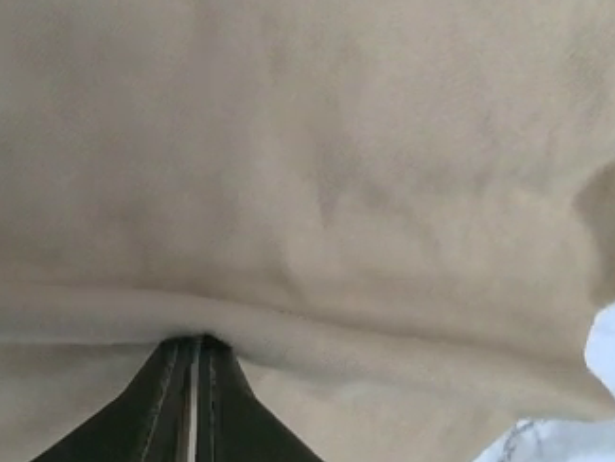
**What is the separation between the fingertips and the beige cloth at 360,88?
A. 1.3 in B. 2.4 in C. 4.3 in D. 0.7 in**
B

